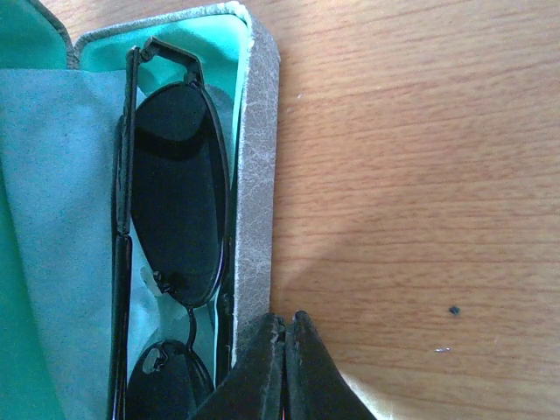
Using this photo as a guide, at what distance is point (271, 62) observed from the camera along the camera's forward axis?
0.089m

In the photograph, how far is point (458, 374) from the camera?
0.262 ft

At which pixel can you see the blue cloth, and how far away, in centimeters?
(61, 219), 10.2 centimeters

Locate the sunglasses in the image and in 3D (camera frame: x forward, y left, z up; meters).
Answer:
(179, 219), at (0.094, 0.028, -0.003)

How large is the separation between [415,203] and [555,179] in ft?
0.091

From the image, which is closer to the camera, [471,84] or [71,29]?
[471,84]

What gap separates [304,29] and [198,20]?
0.029 m

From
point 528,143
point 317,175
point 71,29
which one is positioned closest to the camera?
point 528,143

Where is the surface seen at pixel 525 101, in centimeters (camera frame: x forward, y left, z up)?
(7.1, -5.2, 2.3)

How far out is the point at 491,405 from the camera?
0.077 metres

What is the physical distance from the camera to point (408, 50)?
3.16 inches

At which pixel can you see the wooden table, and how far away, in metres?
[420, 175], 0.081 metres

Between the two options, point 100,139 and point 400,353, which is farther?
point 100,139

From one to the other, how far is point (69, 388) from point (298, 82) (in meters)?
0.117

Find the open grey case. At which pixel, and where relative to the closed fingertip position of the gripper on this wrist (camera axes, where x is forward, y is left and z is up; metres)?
(254, 175), offset (-0.009, 0.008, 0.041)

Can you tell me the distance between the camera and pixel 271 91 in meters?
0.090

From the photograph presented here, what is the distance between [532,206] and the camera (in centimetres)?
7.2

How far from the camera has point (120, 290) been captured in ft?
0.309

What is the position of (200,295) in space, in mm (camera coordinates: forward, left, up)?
(92, 21, -23)

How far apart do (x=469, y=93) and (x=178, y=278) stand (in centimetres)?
8.6

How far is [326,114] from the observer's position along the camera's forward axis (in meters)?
0.090
